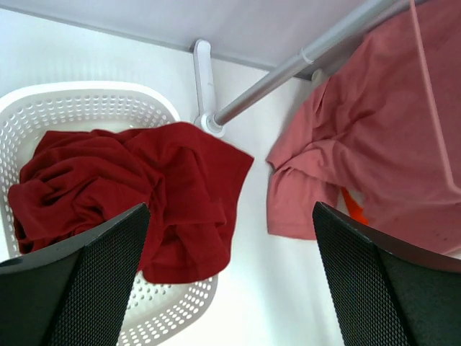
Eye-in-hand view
(1) Give me the side offset to the white basket at column 160, row 310, measured from the fingertips. Report lengths in centimeters. Number only. Use signs: + is left.
Solution: 10.5
(2) Estimate how much forward motion is left before the fingertips draw even with the white basket at column 160, row 310. Report lengths in centimeters. Number only.
Solution: 2.9
